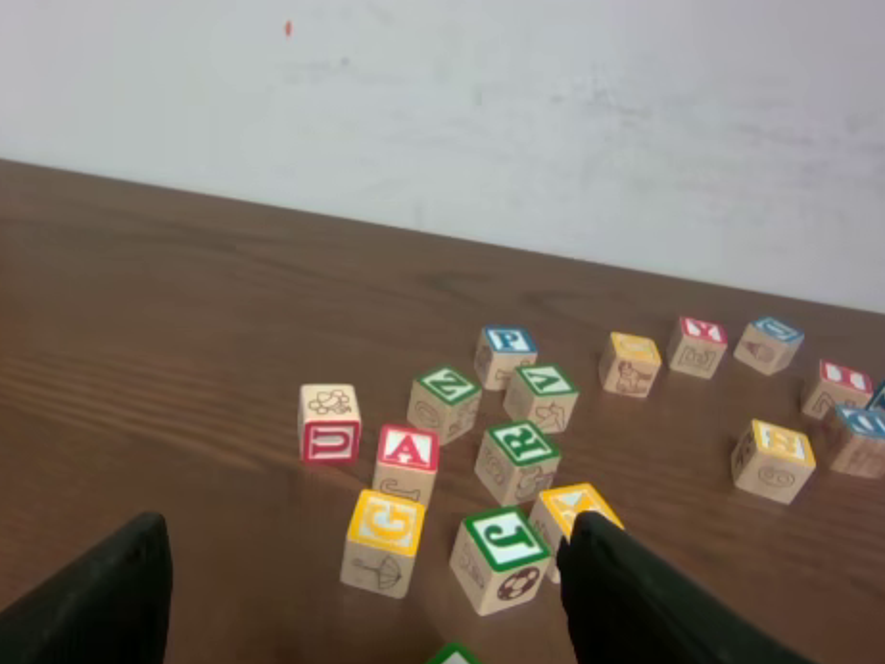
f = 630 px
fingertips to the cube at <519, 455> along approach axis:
18.3 cm
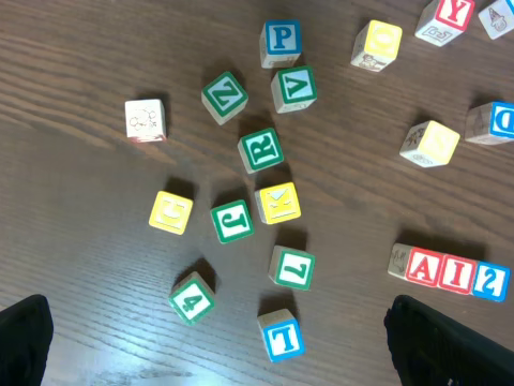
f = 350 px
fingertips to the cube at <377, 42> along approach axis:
25.5 cm
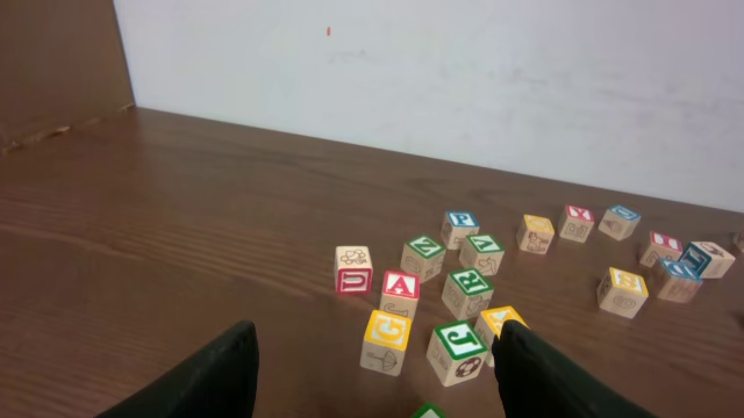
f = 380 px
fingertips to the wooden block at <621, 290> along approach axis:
20.1 cm
